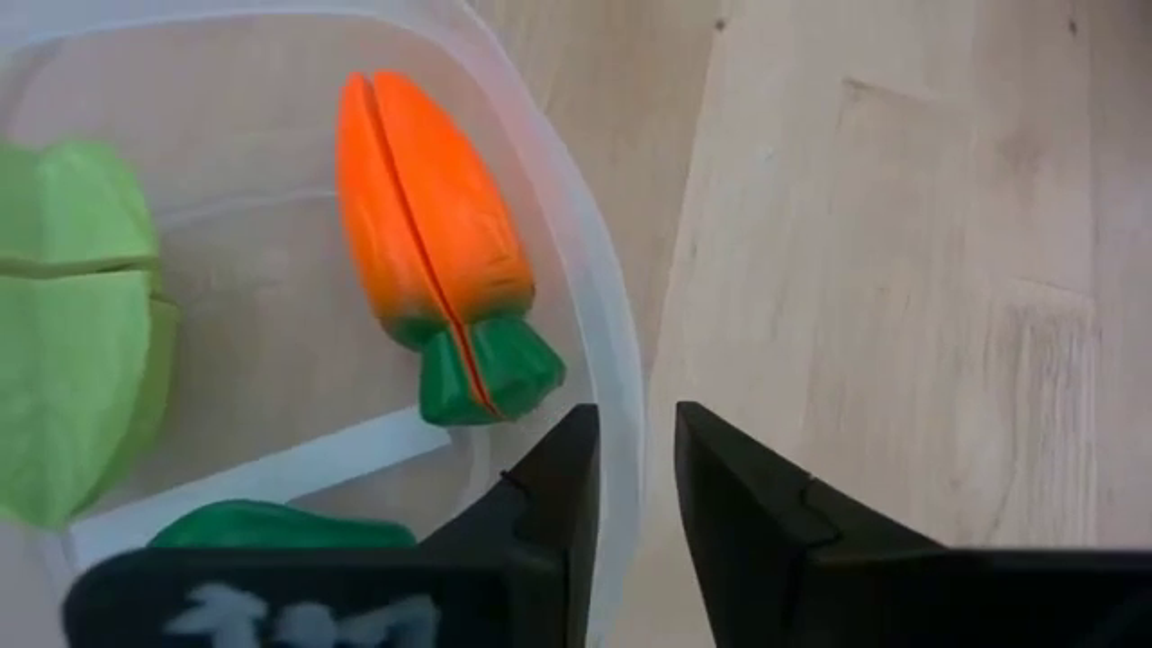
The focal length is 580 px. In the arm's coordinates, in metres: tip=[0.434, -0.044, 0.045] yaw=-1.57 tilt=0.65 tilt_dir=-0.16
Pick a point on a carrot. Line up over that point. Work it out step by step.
Carrot: at (432, 227)
Going straight down, the gripper lands at: (595, 445)
Error right in the image ~ -0.041 m
Error up in the image ~ 0.040 m
Image right, in the arm's axes = (cos(yaw), sin(yaw)) = (cos(-1.57), sin(-1.57)) = (0.001, -1.000)
Image up, in the arm's axes = (-sin(yaw), cos(yaw)) = (1.000, 0.001)
Move = error right * image right + error up * image up = -0.041 * (0.001, -1.000) + 0.040 * (1.000, 0.001) = (0.040, 0.041) m
Goal = tip + move = (0.434, -0.044) + (0.040, 0.041) = (0.474, -0.003) m
Length of the move = sqrt(0.040**2 + 0.041**2) = 0.057 m
Lined up before moving (within 0.02 m)? 0.057 >= 0.02, so no
